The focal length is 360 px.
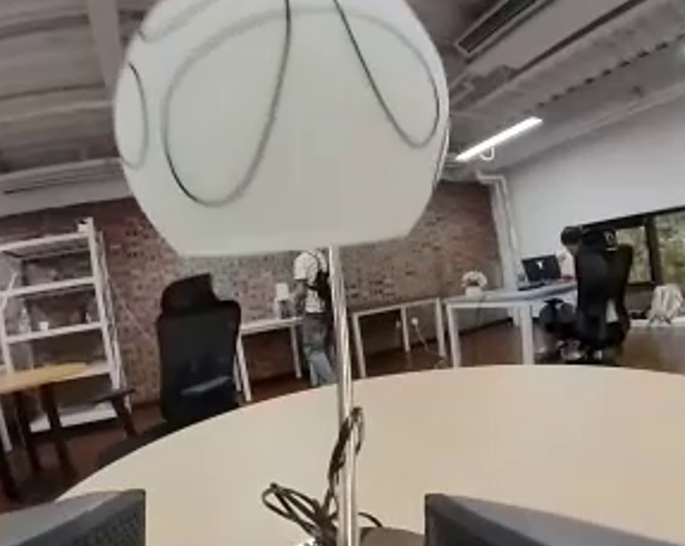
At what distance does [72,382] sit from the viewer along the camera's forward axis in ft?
10.064

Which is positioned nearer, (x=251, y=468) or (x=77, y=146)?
(x=251, y=468)

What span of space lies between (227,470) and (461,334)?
5.415 meters

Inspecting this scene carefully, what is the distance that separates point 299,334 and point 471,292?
6.982 ft

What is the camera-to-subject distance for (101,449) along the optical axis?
2267 millimetres

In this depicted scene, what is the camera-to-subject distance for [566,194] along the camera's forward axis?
4979 millimetres

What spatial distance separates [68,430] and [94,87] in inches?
128.09

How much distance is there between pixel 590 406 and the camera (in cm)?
50.8

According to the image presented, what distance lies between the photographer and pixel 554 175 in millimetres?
5091

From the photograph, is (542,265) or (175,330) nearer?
(175,330)

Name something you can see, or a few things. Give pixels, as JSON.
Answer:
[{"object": "globe", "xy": [280, 101]}]

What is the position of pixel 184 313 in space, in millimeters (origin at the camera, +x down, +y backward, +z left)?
(184, -1577, 739)

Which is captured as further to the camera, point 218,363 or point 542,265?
point 542,265

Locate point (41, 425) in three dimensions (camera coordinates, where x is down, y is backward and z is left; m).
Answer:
(1.470, -2.586, 2.932)

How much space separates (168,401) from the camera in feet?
4.982

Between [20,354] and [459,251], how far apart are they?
613.9 cm

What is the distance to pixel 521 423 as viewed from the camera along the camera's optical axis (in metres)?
0.498

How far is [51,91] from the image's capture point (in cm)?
225.4
